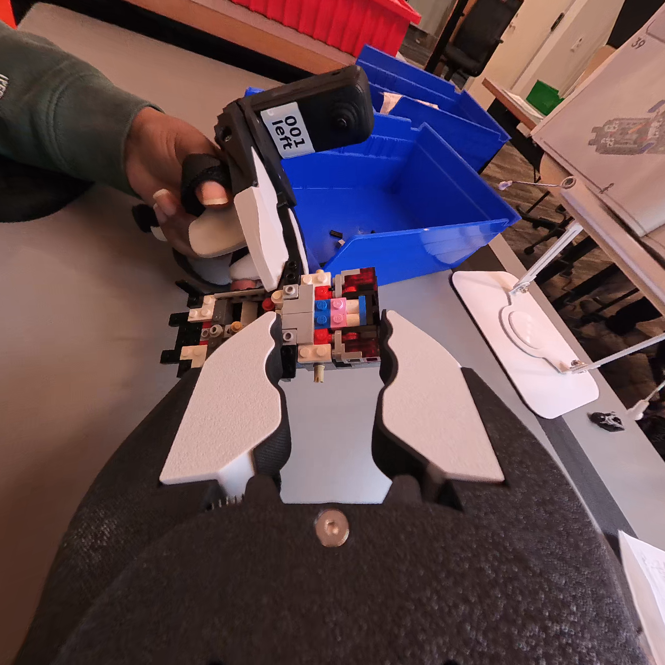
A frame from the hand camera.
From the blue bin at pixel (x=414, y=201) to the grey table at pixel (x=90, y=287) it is 43.8 centimetres.
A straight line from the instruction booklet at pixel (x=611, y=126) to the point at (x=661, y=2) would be 175.2 centimetres long.
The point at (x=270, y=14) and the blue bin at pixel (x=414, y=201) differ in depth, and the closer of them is the blue bin at pixel (x=414, y=201).
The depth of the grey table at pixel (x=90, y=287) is 22.4 centimetres.
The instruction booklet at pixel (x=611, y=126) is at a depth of 27.6 centimetres.
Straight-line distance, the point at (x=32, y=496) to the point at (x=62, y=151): 24.2 centimetres.
